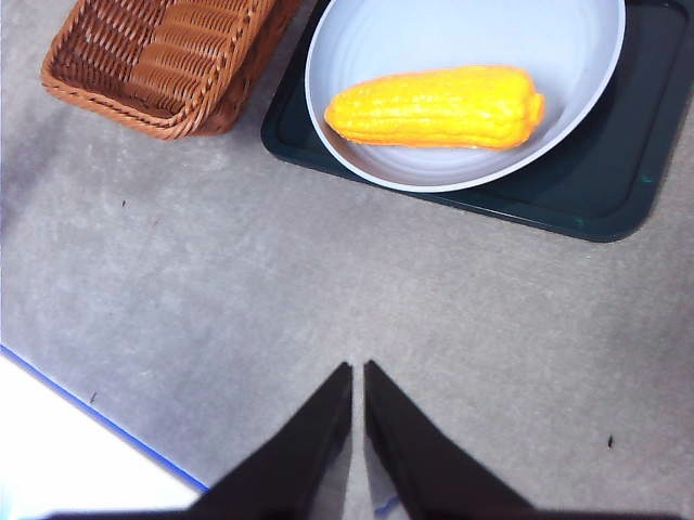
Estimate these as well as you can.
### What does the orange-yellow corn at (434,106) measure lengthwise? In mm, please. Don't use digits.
one hundred thirty-three millimetres

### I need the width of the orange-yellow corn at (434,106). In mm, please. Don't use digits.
forty-three millimetres

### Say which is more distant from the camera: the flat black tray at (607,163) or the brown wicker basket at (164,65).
the brown wicker basket

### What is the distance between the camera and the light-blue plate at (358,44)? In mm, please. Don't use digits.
three hundred sixty millimetres

